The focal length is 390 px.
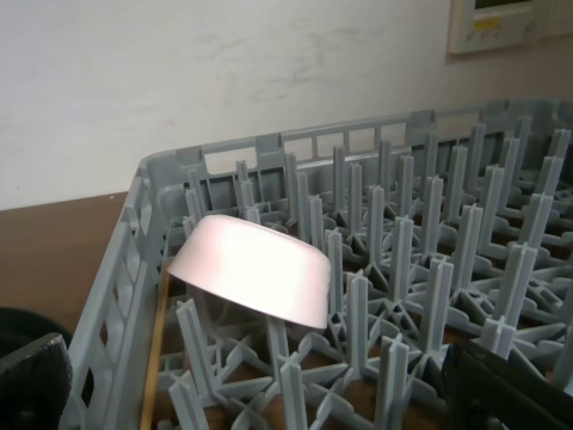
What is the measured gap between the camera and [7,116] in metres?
0.53

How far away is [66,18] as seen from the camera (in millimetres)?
490

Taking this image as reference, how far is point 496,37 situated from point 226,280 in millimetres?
574

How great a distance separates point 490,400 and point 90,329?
7.85 inches

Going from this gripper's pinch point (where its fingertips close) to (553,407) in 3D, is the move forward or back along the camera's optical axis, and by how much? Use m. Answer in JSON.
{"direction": "back", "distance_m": 0.028}

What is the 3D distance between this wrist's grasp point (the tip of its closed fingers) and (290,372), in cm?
10.5

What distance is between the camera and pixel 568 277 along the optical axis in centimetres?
34.2

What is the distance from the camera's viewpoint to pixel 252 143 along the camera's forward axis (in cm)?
46.9

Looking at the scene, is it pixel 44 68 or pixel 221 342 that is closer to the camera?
pixel 221 342

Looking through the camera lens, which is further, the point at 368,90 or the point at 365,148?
the point at 368,90

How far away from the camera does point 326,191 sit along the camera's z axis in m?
0.48

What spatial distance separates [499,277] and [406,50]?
0.38 m

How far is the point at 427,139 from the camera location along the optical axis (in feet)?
1.51

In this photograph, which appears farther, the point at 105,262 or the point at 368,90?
the point at 368,90

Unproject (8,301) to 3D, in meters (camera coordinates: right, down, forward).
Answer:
(-0.301, 0.094, 0.392)

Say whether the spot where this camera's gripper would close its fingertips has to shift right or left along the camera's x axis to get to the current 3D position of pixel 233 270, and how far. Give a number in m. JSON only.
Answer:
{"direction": "left", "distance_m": 0.023}

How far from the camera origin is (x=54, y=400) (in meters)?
0.08

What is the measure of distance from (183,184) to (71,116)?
239 millimetres

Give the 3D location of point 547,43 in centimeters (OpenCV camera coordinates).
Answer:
(38.7, -25.6, 61.1)

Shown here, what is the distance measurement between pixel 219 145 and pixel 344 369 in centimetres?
29.6

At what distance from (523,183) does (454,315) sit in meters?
0.24

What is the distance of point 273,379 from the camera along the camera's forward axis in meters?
0.27

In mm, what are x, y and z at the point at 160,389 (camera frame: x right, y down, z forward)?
(-91, 126, 271)

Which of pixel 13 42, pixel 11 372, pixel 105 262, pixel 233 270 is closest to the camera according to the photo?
pixel 11 372

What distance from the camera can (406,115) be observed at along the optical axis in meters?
0.49

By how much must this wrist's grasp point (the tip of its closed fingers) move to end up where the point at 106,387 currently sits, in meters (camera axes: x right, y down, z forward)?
(-0.094, 0.065, 0.119)

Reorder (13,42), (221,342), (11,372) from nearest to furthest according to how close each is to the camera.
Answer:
(11,372) < (221,342) < (13,42)
